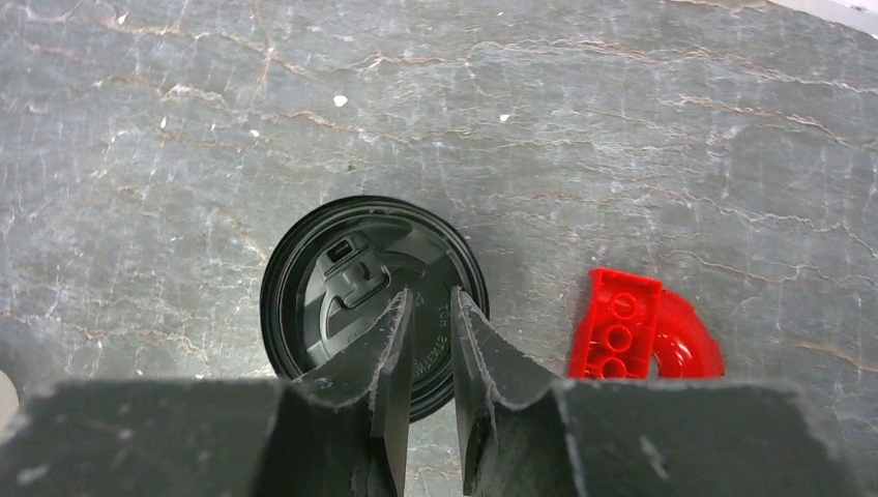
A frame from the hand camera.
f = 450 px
The black lid seen at x=370, y=245 on the left side of the tool? Answer: yes
Measured only along the gripper's pointing direction, how far away from the fingertips is the black lid seen at x=370, y=245 (cm)? Answer: 3.9 cm
